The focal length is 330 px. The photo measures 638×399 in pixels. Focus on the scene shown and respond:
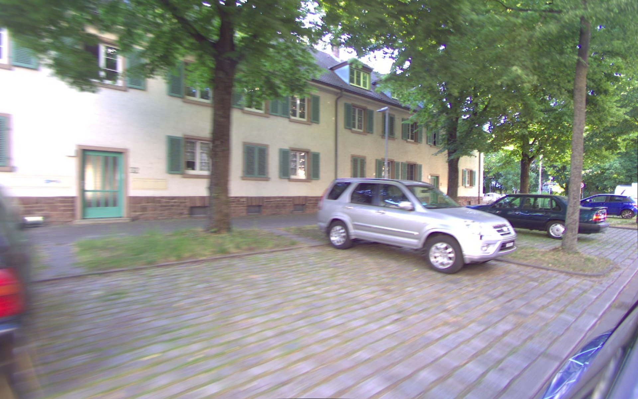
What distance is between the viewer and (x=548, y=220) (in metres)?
11.0

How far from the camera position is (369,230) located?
7157mm

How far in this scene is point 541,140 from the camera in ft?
66.5

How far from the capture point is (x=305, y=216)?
45.7ft

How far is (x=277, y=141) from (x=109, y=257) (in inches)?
408

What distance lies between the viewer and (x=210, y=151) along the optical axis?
8305 millimetres

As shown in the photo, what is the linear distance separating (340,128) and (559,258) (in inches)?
495

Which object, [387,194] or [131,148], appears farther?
[131,148]

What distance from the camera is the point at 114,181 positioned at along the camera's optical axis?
1123 cm

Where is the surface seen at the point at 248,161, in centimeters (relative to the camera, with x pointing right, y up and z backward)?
(-288, 142, -1432)

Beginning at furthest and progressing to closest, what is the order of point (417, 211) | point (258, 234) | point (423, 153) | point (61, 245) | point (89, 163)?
point (423, 153), point (89, 163), point (258, 234), point (61, 245), point (417, 211)

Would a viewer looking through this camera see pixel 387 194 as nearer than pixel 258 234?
Yes

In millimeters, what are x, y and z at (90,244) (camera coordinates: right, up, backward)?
(-4471, -941, -6583)

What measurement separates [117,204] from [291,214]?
6.70m

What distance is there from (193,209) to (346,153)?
881cm

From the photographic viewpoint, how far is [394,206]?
22.3 ft

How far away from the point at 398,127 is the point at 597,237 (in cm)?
1251

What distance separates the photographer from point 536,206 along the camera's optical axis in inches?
446

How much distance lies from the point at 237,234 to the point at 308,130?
9.50 m

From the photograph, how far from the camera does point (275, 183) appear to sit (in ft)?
50.1

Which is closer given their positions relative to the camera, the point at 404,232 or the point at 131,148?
the point at 404,232

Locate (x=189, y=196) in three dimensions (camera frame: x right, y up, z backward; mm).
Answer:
(-4833, -15, -12706)

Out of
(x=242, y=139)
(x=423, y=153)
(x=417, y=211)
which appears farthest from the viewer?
(x=423, y=153)
